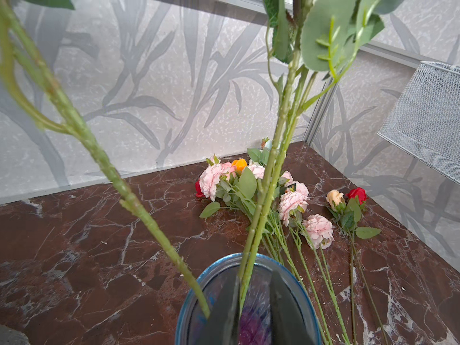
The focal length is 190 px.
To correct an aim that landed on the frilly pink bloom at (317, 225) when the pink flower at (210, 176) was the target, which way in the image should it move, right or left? Left.
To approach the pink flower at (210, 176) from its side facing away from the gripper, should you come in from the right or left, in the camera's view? Left.
